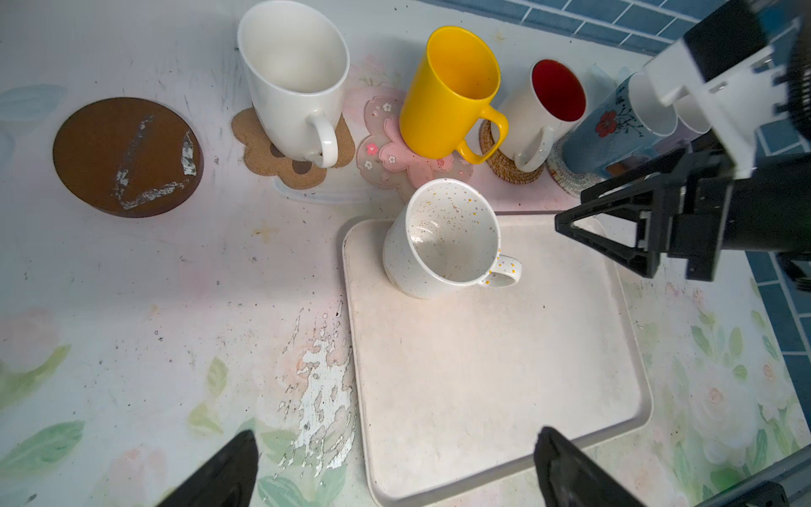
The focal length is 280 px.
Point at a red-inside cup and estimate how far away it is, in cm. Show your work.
Location: (544, 114)
Endpoints: (514, 91), (562, 136)
Apparent size = √((562 - 514)² + (136 - 91)²) = 66 px
Real size ≈ 7.5 cm
Depth = focal length · real size / apparent size = 280 · 7.5 / 66 = 31.8 cm
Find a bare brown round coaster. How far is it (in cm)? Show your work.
Location: (127, 156)
Endpoints: (121, 216), (133, 97)
Apparent size = √((133 - 121)² + (216 - 97)²) = 120 px
Real size ≈ 11.1 cm
Depth = focal length · real size / apparent size = 280 · 11.1 / 120 = 25.9 cm
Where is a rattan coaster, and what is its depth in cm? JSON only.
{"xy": [505, 167], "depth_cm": 39.2}
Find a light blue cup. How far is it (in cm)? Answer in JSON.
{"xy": [605, 141], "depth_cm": 35.5}
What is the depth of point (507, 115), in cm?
35.6
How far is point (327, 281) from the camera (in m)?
0.292
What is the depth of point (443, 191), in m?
0.258
